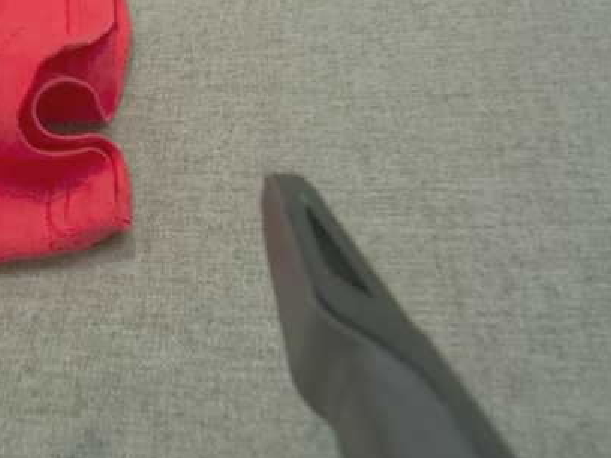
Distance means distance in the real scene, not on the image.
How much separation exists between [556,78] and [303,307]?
14.6 cm

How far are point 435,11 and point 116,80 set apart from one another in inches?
3.83

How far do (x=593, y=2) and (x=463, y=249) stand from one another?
0.103 meters

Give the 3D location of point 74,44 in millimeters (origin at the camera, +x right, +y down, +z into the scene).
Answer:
(-61, -50, 190)

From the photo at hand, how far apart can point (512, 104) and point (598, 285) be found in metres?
0.054

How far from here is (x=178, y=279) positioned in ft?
0.549

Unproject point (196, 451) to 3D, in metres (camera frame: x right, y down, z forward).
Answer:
(-0.021, 0.042, 0.145)

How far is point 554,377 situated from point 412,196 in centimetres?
4.8

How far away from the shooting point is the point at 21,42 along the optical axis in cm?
18.3

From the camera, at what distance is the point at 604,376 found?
160mm

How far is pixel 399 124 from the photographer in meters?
0.201

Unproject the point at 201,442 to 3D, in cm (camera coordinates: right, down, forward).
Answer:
(-2.0, 4.0, 14.6)

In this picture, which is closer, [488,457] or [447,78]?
[488,457]

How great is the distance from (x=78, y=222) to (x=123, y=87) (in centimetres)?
5.5

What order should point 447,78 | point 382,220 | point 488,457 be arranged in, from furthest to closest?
point 447,78
point 382,220
point 488,457

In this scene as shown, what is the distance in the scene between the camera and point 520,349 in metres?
0.163

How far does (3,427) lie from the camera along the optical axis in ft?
0.473

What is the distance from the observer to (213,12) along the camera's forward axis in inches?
9.17

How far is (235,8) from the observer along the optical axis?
235 mm

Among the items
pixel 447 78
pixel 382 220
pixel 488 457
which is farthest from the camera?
pixel 447 78

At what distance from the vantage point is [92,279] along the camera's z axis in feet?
0.545

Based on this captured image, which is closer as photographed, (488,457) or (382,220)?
(488,457)
